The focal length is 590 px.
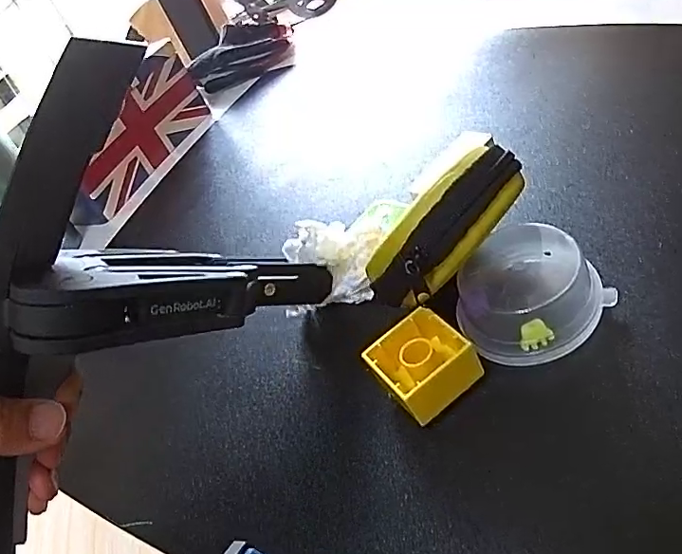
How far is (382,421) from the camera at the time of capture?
0.225m

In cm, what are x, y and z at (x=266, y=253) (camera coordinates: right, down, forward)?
(-4.5, -1.5, 34.9)

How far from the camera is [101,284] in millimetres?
172

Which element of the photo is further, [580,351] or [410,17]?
[410,17]

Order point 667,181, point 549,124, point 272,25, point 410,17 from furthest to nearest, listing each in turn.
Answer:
1. point 272,25
2. point 410,17
3. point 549,124
4. point 667,181

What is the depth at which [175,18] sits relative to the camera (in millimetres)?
1324

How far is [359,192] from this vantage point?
35.0 centimetres

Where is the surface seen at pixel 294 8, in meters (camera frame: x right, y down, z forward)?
(-0.176, -0.781, 1.582)

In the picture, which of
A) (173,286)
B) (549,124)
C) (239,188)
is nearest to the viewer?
(173,286)

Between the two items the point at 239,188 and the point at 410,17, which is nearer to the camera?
the point at 239,188

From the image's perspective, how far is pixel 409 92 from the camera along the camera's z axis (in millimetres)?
426

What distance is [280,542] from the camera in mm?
207

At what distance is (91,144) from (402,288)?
12.8 centimetres

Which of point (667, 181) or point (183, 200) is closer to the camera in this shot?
point (667, 181)

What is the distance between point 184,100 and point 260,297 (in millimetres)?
403

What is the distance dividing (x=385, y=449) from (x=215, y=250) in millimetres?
210

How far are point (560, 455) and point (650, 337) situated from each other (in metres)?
0.059

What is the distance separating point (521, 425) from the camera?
0.641ft

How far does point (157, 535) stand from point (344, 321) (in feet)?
0.433

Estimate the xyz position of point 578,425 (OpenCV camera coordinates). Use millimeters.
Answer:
(81, 51, 184)

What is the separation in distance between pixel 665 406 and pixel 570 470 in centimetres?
4.1

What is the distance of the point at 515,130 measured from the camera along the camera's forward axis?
33.2cm

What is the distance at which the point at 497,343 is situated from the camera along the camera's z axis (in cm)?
21.8
